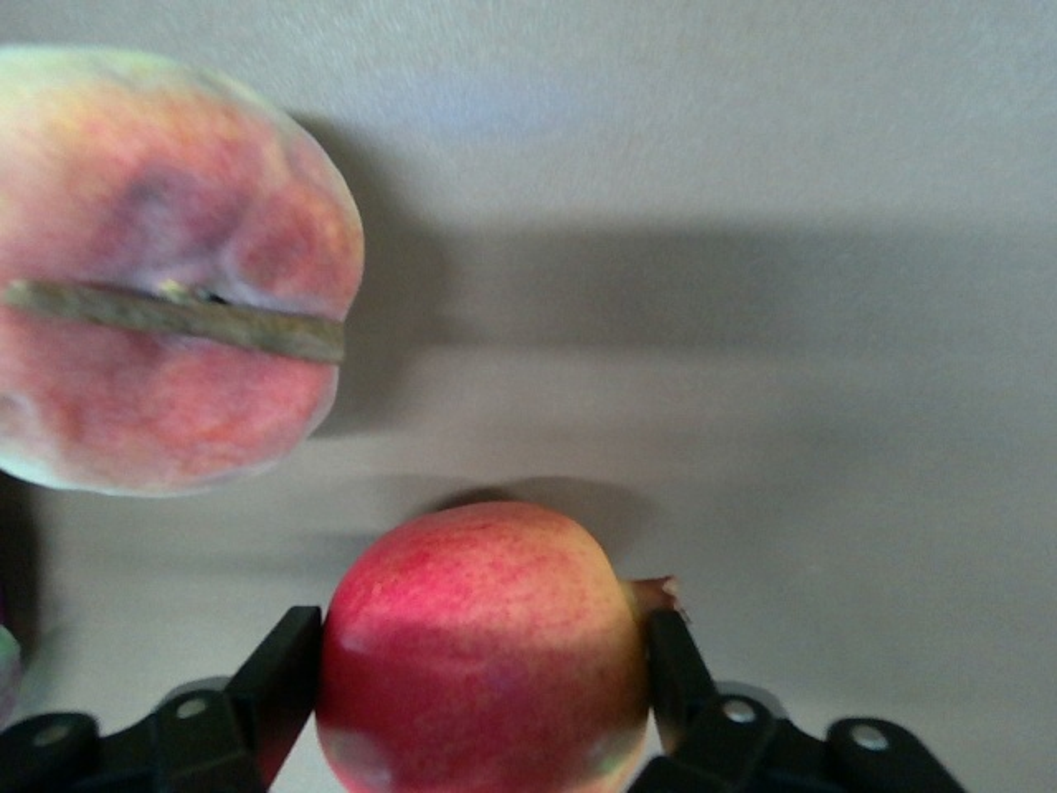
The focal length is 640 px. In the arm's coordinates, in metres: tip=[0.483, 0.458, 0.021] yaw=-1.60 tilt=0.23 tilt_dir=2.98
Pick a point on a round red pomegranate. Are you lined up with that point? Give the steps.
Round red pomegranate: pixel (488, 646)
Where the gripper would land: (497, 574)
Error right in the image ≈ 0.002 m
Error up in the image ≈ 0.023 m (measured parallel to the ground, though from here the point appears below the landing spot)
Image right, in the arm's axes = (cos(yaw), sin(yaw)) = (cos(-1.60), sin(-1.60)) = (-0.029, -1.000)
Image up, in the arm's axes = (-sin(yaw), cos(yaw)) = (1.000, -0.029)
Move = error right × image right + error up × image up = 0.002 × (-0.029, -1.000) + 0.023 × (1.000, -0.029) = (0.023, -0.003) m
New position = tip + move = (0.483, 0.458) + (0.023, -0.003) = (0.506, 0.455) m
Length of the move = √(0.023² + (-0.003)²) = 0.023 m
Lined up (within 0.02 m)? 0.023 ≥ 0.02, so no
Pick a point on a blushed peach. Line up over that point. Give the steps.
Blushed peach: pixel (159, 313)
Where the gripper would land: (497, 574)
Error right in the image ≈ -0.045 m
Error up in the image ≈ 0.091 m
Image right, in the arm's axes = (cos(yaw), sin(yaw)) = (cos(-1.60), sin(-1.60)) = (-0.029, -1.000)
Image up, in the arm's axes = (-sin(yaw), cos(yaw)) = (1.000, -0.029)
Move = error right × image right + error up × image up = -0.045 × (-0.029, -1.000) + 0.091 × (1.000, -0.029) = (0.092, 0.042) m
New position = tip + move = (0.483, 0.458) + (0.092, 0.042) = (0.575, 0.500) m
Length of the move = √(0.092² + 0.042²) = 0.101 m
Already lined up (within 0.02 m)? 0.101 ≥ 0.02, so no
